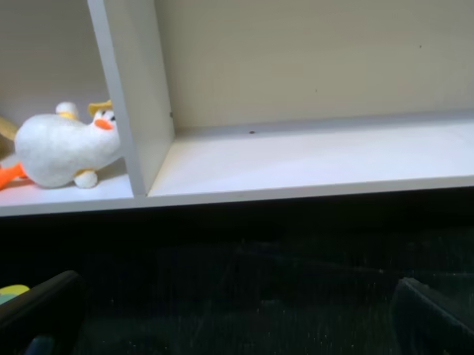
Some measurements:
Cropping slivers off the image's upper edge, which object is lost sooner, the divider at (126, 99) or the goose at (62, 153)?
the divider
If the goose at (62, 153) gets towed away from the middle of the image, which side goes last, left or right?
right
